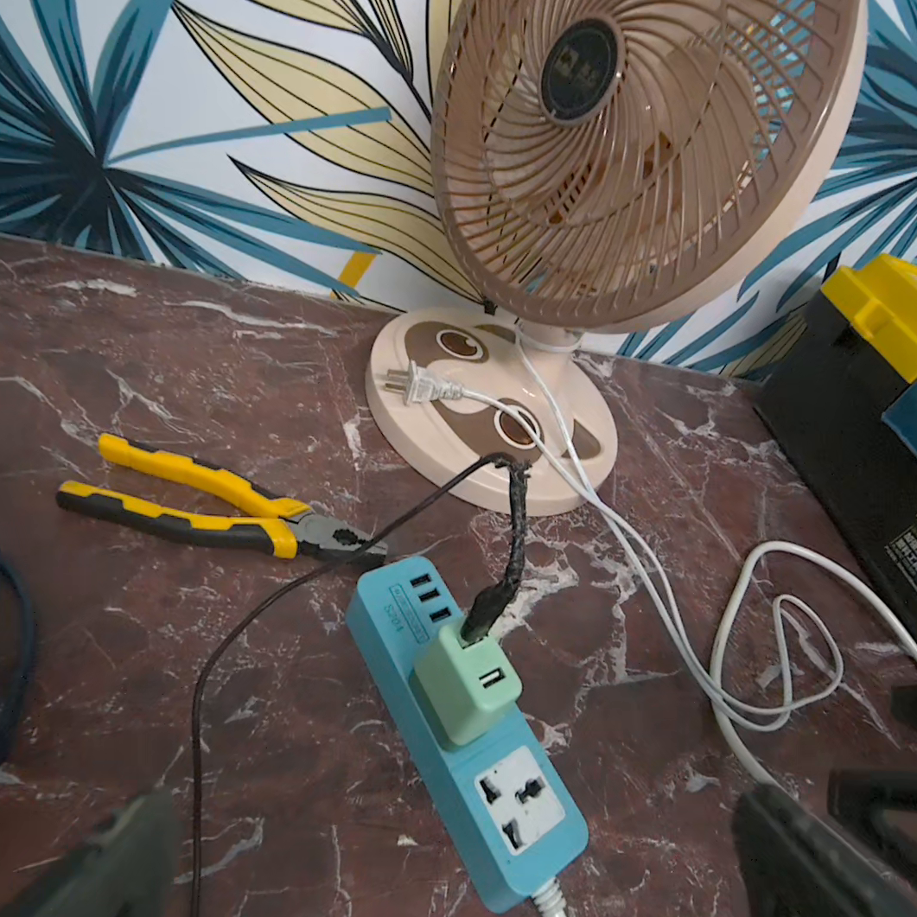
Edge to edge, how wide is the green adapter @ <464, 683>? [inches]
about 1.8 inches

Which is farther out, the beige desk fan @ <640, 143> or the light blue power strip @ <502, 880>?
the beige desk fan

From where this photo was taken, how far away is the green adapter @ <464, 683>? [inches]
about 9.6 inches

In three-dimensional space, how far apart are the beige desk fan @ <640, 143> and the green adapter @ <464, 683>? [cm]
about 26.3 centimeters

